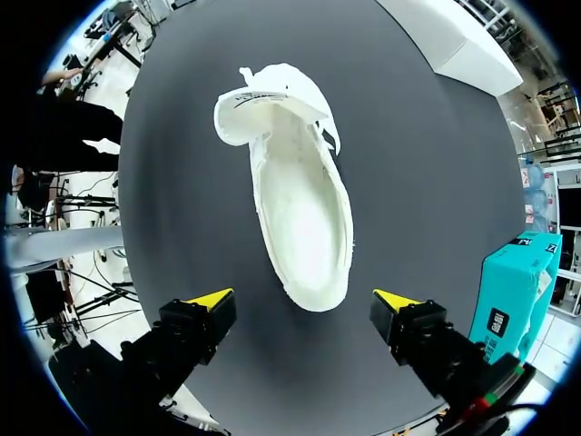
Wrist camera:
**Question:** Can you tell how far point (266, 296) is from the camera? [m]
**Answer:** 0.250 meters from the camera.

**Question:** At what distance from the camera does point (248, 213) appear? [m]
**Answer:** It's 0.244 meters away.

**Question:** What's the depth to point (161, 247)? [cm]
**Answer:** Approximately 24.3 centimeters.

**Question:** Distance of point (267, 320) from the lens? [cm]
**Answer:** 25.1 centimeters from the camera.

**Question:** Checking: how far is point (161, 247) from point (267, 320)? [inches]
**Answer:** Roughly 8.1 inches in a straight line.

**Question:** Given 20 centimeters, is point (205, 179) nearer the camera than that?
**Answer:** No

